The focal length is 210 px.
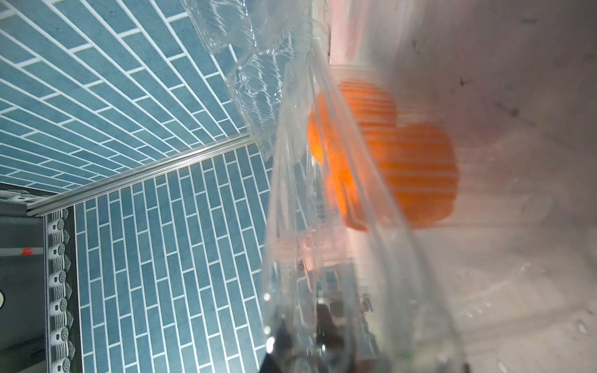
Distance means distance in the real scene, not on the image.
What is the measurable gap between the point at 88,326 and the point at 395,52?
96.2cm

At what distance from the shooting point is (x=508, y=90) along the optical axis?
77 millimetres

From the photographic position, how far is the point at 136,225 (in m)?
0.68

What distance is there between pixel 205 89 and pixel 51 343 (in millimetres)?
833

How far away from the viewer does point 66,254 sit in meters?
0.67

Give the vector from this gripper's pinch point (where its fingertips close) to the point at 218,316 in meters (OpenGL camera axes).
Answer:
(-0.237, -0.286, -0.513)

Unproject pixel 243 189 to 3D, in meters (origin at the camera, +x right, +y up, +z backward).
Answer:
(-0.185, 0.007, -0.685)

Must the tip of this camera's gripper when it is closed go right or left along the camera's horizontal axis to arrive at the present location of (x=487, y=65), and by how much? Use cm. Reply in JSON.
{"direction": "right", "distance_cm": 7.3}

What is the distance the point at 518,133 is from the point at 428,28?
0.06 m

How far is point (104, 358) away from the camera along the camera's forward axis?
60.3 cm

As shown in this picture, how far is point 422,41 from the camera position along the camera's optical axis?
11.0 cm

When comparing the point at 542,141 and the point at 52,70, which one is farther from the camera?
the point at 52,70

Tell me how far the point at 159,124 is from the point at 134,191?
29.5 cm

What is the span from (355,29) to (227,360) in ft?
2.43

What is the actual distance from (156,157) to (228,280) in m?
0.43

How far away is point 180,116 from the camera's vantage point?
0.55 meters

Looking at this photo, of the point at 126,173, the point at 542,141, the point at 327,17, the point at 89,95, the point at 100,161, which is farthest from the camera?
the point at 126,173

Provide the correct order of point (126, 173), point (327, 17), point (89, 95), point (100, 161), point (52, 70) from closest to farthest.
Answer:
point (327, 17), point (52, 70), point (89, 95), point (100, 161), point (126, 173)

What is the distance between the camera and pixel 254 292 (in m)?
0.62

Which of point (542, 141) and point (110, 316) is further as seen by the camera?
point (110, 316)

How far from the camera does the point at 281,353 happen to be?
0.08m

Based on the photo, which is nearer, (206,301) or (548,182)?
(548,182)

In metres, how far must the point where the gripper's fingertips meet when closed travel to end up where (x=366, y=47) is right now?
0.18

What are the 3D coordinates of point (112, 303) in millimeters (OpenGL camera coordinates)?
(-569, -313, -633)

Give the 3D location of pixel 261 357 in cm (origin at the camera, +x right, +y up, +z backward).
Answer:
(-1.2, -4.8, -6.5)

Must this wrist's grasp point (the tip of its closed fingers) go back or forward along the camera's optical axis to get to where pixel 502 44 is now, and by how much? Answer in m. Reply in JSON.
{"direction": "back", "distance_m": 0.020}

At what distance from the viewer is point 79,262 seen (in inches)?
26.22
